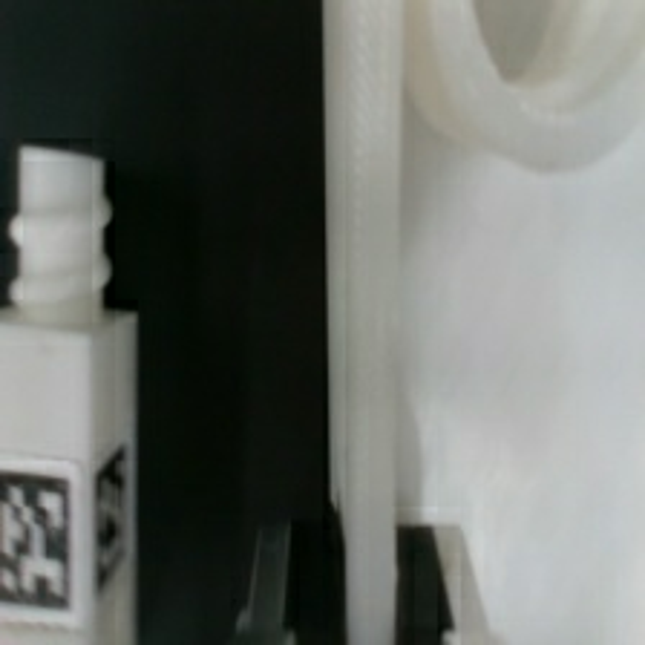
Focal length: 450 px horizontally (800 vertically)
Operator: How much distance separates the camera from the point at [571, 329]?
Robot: The depth is 5.1 in.
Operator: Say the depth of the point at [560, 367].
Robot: Its depth is about 5.2 in.
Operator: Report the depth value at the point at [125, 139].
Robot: The camera is 5.5 in from the point at [125, 139].
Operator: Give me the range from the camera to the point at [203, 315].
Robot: The camera is 5.7 in from the point at [203, 315].
